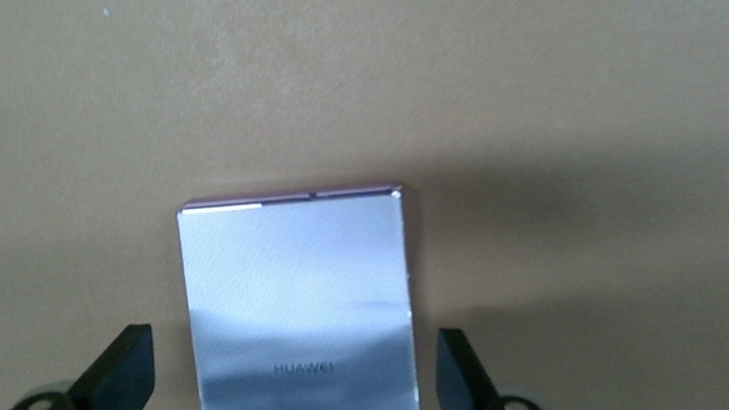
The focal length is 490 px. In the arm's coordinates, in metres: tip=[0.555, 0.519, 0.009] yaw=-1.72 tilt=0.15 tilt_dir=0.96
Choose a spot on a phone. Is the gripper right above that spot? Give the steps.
Phone: pixel (296, 278)
Where the gripper would land: (300, 340)
Error right in the picture ≈ 0.000 m
Error up in the picture ≈ 0.022 m
Picture right, in the arm's axes = (cos(yaw), sin(yaw)) = (cos(-1.72), sin(-1.72)) = (-0.149, -0.989)
Picture up, in the arm's axes = (-sin(yaw), cos(yaw)) = (0.989, -0.149)
Move = error right · picture right + error up · picture up = 0.000 · (-0.149, -0.989) + 0.022 · (0.989, -0.149) = (0.022, -0.003) m
Target = tip + move = (0.555, 0.519) + (0.022, -0.003) = (0.577, 0.516) m
Distance to move = √(0.022² + (-0.003)²) = 0.022 m
Lined up (within 0.02 m)? 0.022 ≥ 0.02, so no
